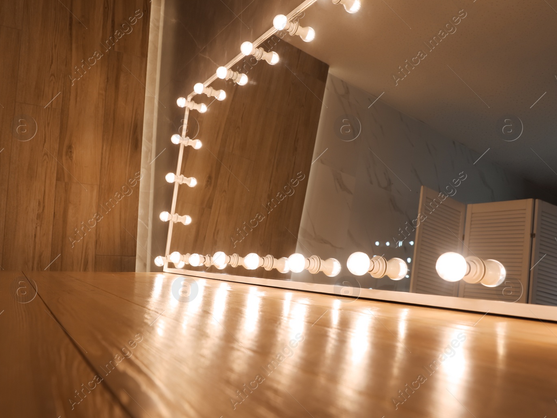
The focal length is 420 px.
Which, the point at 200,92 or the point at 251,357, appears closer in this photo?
the point at 251,357

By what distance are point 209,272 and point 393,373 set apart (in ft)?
5.04

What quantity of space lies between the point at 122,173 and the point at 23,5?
3.12 feet

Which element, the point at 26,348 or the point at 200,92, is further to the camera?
the point at 200,92

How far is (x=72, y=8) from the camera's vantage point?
2.22 m

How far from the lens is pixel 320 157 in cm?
114

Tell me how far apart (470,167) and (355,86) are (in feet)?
1.44

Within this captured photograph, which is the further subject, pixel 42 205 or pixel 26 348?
pixel 42 205

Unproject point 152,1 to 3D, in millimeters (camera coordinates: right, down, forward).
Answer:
(-760, -1246, 2529)

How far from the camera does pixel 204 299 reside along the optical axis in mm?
651

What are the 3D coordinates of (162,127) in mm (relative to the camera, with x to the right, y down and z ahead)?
(-673, -473, 2438)

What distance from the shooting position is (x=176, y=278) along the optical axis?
1.41 meters

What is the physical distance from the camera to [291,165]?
4.22ft

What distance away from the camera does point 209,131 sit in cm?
203

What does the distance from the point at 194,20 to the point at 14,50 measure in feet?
2.95

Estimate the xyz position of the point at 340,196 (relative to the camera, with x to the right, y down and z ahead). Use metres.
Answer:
(0.15, -0.03, 1.04)

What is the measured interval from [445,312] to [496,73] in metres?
0.39

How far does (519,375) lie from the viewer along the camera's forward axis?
0.74 ft

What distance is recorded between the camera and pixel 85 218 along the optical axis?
2.24 m

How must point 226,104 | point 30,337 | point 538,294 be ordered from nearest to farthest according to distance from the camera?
point 30,337, point 538,294, point 226,104

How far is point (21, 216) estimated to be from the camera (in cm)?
206

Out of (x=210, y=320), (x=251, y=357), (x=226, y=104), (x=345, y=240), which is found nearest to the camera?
(x=251, y=357)

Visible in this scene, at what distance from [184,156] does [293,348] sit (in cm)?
203
